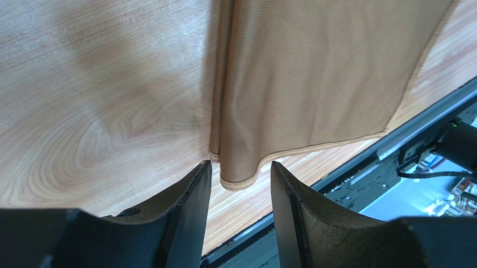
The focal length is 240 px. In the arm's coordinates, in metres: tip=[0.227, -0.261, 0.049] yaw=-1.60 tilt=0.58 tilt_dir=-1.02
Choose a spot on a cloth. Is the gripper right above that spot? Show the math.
Cloth: pixel (322, 58)
Spot straight below the gripper: (214, 135)
Offset right in the image ~ 0.095 m
Offset up in the image ~ 0.047 m
Image right, in the arm's axes = (cos(yaw), sin(yaw)) = (cos(-1.60), sin(-1.60)) = (-0.029, -1.000)
Image up, in the arm's axes = (-sin(yaw), cos(yaw)) = (1.000, -0.029)
Move = offset right * image right + offset up * image up = 0.095 * (-0.029, -1.000) + 0.047 * (1.000, -0.029) = (0.044, -0.096) m
Goal = tip + move = (0.227, -0.261) + (0.044, -0.096) = (0.271, -0.357) m
Length of the move = sqrt(0.044**2 + (-0.096)**2) = 0.106 m
Lined up (within 0.02 m)? 0.106 >= 0.02, so no
